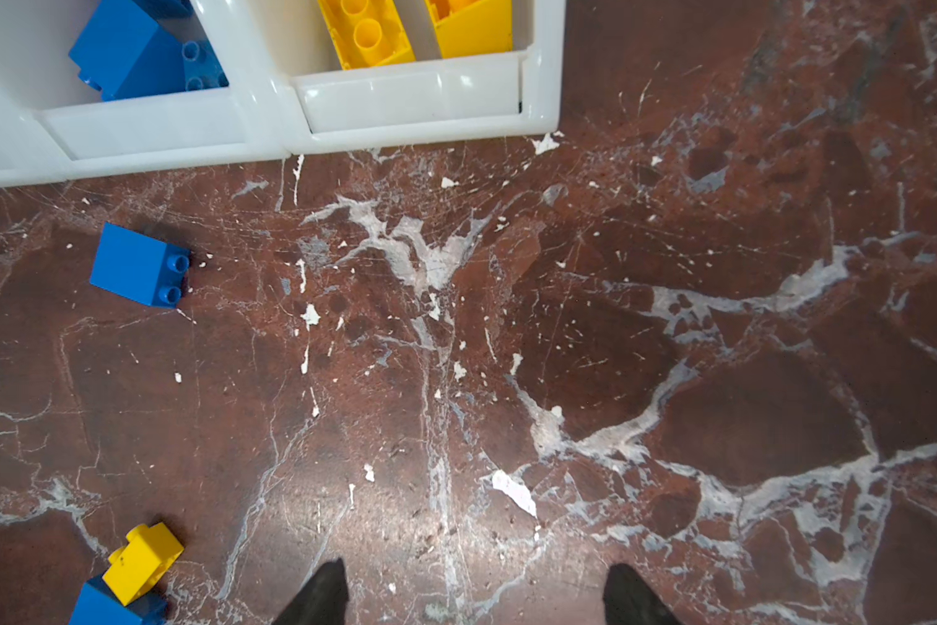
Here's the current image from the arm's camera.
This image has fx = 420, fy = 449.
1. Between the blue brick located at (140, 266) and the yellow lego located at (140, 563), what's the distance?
14.3 centimetres
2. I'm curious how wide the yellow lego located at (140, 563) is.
2.3 centimetres
